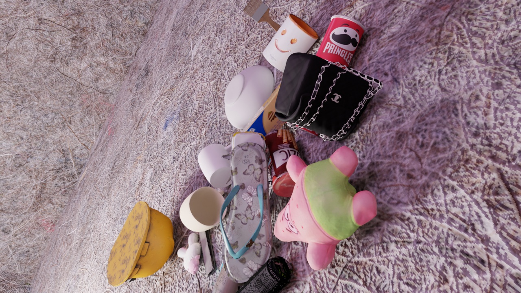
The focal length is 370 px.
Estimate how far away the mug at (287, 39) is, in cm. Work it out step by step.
Endpoints: (306, 23), (272, 65)
Real span ≈ 12.3 cm
Apparent span = √((306 - 272)² + (65 - 23)²) = 54 px
Depth = focal length · real span / apparent span = 370 · 12.3 / 54 = 84.3 cm
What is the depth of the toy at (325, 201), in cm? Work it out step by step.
Endpoints: (324, 159), (324, 268)
Real span ≈ 17.8 cm
Apparent span = 268 - 159 = 109 px
Depth = focal length · real span / apparent span = 370 · 17.8 / 109 = 60.4 cm
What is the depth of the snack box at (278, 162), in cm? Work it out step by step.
Endpoints: (280, 128), (289, 197)
Real span ≈ 13.4 cm
Apparent span = √((289 - 280)² + (197 - 128)²) = 70 px
Depth = focal length · real span / apparent span = 370 · 13.4 / 70 = 70.8 cm
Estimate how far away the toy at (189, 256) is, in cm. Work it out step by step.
Endpoints: (194, 232), (188, 272)
Real span ≈ 10.1 cm
Apparent span = √((194 - 188)² + (272 - 232)²) = 40 px
Depth = focal length · real span / apparent span = 370 · 10.1 / 40 = 93.4 cm
